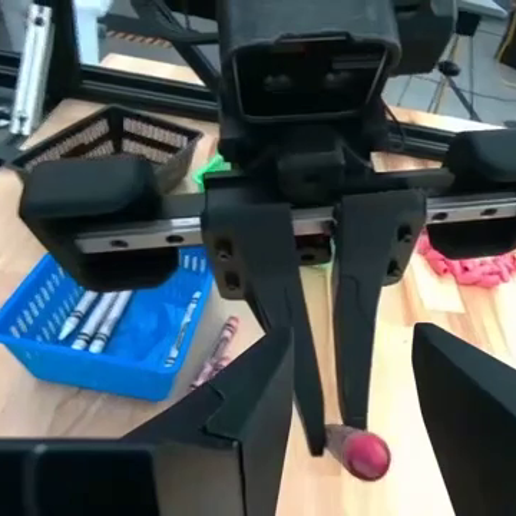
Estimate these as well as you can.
### From the wrist camera, does the blue basket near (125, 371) show up left or right of the gripper?
left

### Along the approach axis only, how far from the fingertips to the blue basket?
around 6 inches

### In the wrist cam view, is the blue basket up or down from where the gripper points, and by how much?
down by 4 inches

